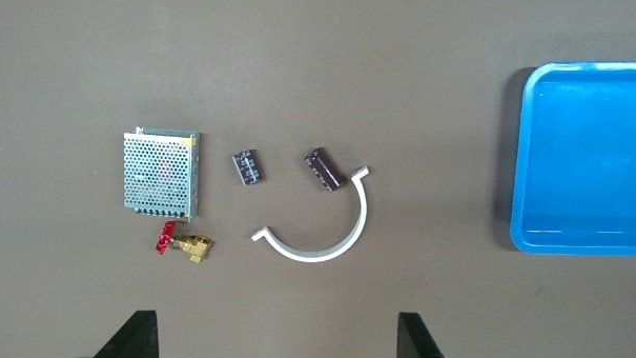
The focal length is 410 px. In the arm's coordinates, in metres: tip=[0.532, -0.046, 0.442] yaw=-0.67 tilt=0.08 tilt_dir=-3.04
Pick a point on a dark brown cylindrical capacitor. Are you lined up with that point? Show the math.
Dark brown cylindrical capacitor: at (319, 162)
Spot straight below the gripper: (314, 177)
Error right in the image ≈ 0.008 m
Error up in the image ≈ 0.024 m
Image right, in the arm's axes = (cos(yaw), sin(yaw)) = (cos(-0.67), sin(-0.67)) = (0.784, -0.621)
Image up, in the arm's axes = (-sin(yaw), cos(yaw)) = (0.621, 0.784)
Move = error right · image right + error up · image up = 0.008 · (0.784, -0.621) + 0.024 · (0.621, 0.784) = (0.021, 0.014) m
New position = tip + move = (0.532, -0.046) + (0.021, 0.014) = (0.553, -0.032) m
Length of the move = √(0.021² + 0.014²) = 0.025 m
Lined up (within 0.02 m)? 0.025 ≥ 0.02, so no
